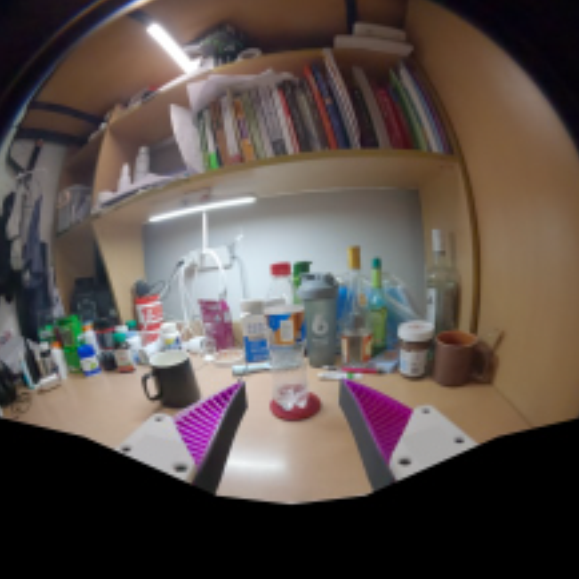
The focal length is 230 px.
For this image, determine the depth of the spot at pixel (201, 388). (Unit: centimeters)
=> Maybe 46.7 cm.
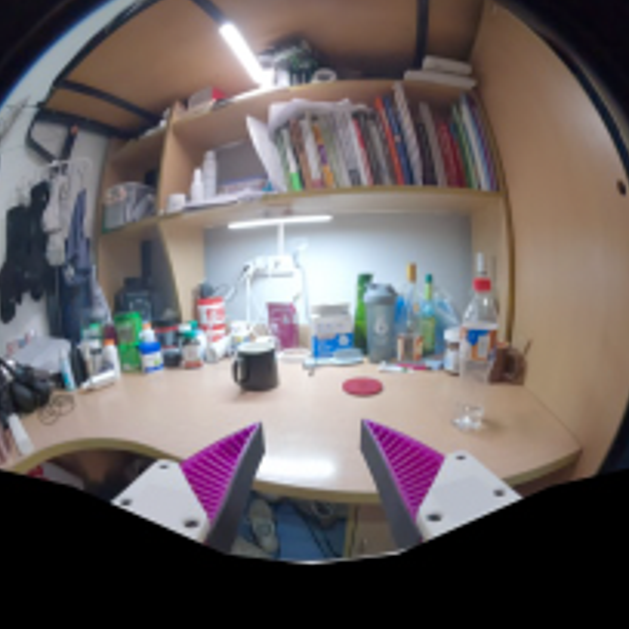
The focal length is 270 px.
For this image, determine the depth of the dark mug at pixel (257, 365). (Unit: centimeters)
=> Maybe 58.8 cm.
